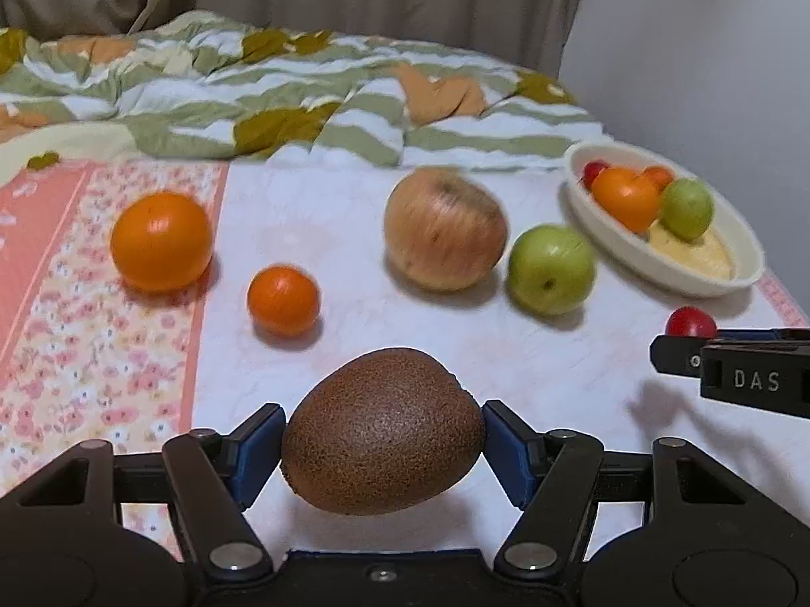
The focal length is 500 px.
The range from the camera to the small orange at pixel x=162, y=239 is 9 inches.
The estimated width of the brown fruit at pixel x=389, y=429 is 2 inches.
